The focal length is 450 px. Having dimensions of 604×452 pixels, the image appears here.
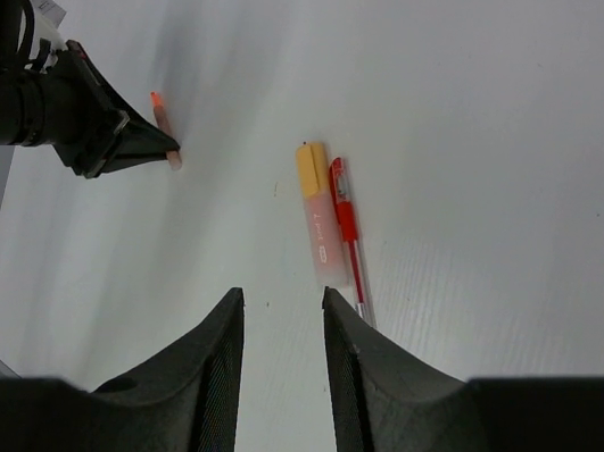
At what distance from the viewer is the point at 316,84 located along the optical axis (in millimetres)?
371

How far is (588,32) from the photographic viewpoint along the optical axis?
26.8cm

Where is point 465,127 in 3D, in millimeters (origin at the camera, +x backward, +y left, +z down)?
(-299, -108, -65)

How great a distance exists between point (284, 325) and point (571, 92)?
25.0 centimetres

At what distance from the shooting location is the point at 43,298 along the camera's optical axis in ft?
1.839

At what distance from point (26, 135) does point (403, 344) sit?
12.42 inches

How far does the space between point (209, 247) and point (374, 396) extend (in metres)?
0.358

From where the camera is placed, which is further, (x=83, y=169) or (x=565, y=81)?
(x=83, y=169)

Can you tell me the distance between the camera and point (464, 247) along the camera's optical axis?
0.288 metres

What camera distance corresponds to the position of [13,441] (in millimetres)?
31

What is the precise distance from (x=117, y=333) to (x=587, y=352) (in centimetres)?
42.1

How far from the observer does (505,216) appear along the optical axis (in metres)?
0.277

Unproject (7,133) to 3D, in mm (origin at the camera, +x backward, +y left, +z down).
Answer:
(-315, 214, -67)

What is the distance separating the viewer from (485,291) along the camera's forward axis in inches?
10.90

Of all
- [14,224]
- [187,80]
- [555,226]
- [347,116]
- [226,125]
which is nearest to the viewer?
[555,226]

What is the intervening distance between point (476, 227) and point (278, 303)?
0.162m

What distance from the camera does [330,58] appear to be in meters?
0.368

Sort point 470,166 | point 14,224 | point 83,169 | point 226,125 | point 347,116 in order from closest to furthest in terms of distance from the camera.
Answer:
point 470,166 < point 347,116 < point 83,169 < point 226,125 < point 14,224

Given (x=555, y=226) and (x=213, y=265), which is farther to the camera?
(x=213, y=265)

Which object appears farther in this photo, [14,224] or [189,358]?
[14,224]

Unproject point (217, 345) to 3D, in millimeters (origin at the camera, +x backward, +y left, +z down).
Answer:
(-95, 18, 26)

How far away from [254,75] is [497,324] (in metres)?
0.293

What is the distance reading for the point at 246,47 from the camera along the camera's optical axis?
0.423 m
